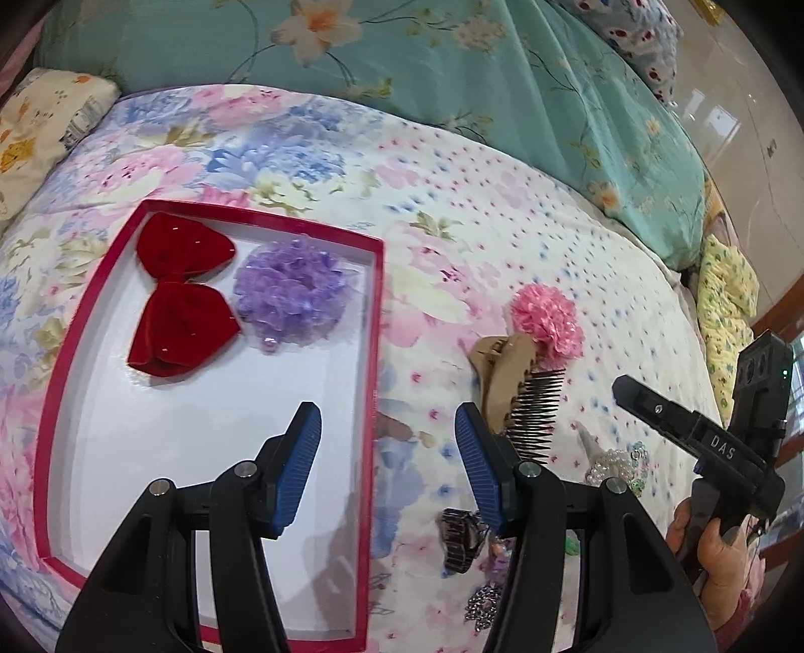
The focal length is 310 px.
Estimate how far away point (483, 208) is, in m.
0.374
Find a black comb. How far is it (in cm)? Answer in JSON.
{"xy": [535, 417], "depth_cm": 22.8}
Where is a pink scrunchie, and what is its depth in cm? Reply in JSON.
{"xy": [547, 316], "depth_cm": 26.4}
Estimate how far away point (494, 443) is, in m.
0.089
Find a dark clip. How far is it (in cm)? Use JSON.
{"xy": [460, 540], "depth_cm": 16.6}
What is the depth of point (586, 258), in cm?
40.1
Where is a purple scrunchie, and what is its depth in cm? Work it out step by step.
Pixel: (291, 291)
Edges: (255, 339), (323, 248)
Span in pixels = √((323 − 255)² + (339 − 248)²) = 114 px
Real span ≈ 7.9 cm
Depth = focal length × real span / span in pixels = 310 × 7.9 / 114 = 21.5 cm
